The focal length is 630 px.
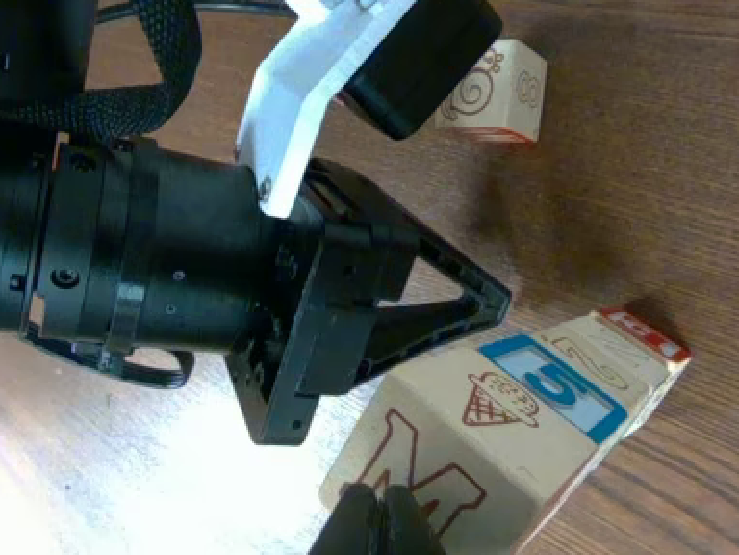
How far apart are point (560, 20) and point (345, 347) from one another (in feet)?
0.524

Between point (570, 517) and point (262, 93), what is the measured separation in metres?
0.187

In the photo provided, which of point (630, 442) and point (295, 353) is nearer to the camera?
point (295, 353)

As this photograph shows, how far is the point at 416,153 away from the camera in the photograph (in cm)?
27.7

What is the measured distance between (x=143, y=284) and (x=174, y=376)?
0.231 ft

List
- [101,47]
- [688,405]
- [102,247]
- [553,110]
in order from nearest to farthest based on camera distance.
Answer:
1. [102,247]
2. [688,405]
3. [553,110]
4. [101,47]

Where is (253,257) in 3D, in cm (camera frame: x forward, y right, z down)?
(16.9, -3.1, -0.5)

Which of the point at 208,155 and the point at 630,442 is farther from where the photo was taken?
the point at 208,155

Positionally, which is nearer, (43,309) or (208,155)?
(43,309)

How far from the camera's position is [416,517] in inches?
3.12

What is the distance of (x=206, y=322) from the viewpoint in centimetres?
16.8

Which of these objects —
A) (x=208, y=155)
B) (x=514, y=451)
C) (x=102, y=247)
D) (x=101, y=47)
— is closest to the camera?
(x=514, y=451)

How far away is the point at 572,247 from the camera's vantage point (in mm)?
234

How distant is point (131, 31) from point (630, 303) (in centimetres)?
35.8

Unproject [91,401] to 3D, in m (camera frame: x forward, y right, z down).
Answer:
(0.446, -0.198, 0.089)

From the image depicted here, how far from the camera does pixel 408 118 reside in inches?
6.44

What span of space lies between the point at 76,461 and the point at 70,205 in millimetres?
376

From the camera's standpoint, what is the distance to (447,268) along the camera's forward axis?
0.214m

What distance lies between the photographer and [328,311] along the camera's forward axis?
0.153m

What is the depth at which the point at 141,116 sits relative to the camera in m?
0.148

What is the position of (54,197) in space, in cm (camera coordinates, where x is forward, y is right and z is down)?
(14.7, -7.4, -1.9)

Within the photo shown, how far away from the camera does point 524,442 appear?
0.104 meters

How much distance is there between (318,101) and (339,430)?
0.630 ft
